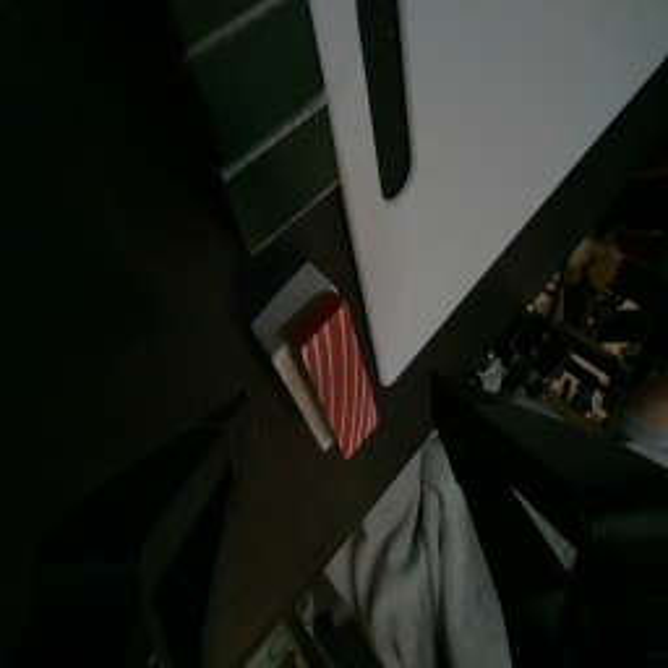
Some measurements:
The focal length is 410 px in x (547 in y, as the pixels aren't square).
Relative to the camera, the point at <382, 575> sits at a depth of 55.0 cm.
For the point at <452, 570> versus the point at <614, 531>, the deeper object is the point at <452, 570>.
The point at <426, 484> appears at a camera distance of 56.5 cm.
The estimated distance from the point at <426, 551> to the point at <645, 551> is 51.6 cm.
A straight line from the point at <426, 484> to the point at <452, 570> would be 8.9 cm long.
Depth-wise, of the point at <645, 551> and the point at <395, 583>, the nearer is the point at <645, 551>.
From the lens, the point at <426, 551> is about 54.7 cm away.
